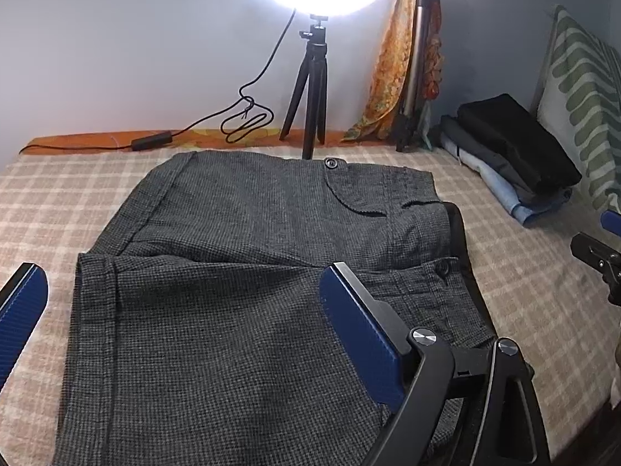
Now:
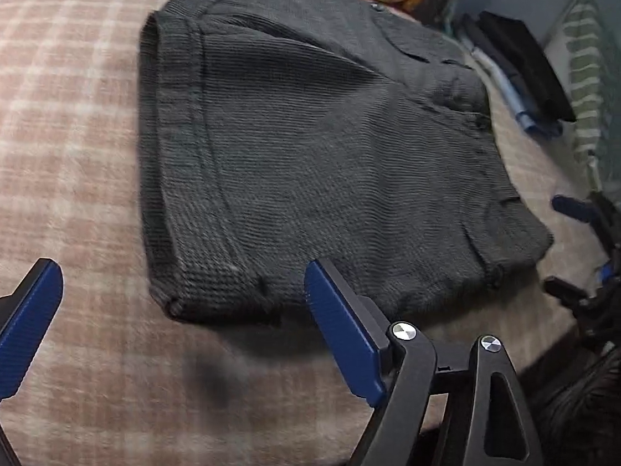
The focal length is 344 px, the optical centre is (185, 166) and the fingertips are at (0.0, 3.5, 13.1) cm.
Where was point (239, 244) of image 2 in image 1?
[100, 459]
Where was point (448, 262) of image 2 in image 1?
[339, 463]
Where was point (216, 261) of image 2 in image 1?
out of view
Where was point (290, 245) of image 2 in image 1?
[157, 459]
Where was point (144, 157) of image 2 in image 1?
[65, 382]
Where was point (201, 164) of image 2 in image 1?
[101, 392]
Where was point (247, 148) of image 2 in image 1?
[147, 375]
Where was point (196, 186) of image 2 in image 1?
[92, 411]
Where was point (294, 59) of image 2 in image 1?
[203, 281]
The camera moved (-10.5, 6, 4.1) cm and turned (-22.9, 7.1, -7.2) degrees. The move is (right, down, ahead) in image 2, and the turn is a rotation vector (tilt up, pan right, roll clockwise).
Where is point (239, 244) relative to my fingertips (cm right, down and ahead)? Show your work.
In image 1: (100, 459)
Lens distortion: too large to triangulate
Depth ≈ 13.6 cm
Right of the camera = (x - centre x) × depth / focal length = (239 - 185) × 13.6 / 344 = 2.1 cm
Down from the camera = (y - centre y) × depth / focal length = (244 - 166) × 13.6 / 344 = 3.1 cm
Offset = (right, down, depth) - fingertips = (2.1, 3.1, 13.6) - (0.0, 3.5, 13.1) = (2.1, -0.4, 0.5) cm
Between the fingers? maybe
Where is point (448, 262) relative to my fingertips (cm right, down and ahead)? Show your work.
In image 1: (339, 463)
Lens distortion: too large to triangulate
Depth ≈ 15.3 cm
Right of the camera ≈ 15.6 cm
Down from the camera ≈ 5.7 cm
Offset = (right, down, depth) - fingertips = (15.6, 5.7, 15.3) - (0.0, 3.5, 13.1) = (15.6, 2.2, 2.2) cm
Between the fingers? no
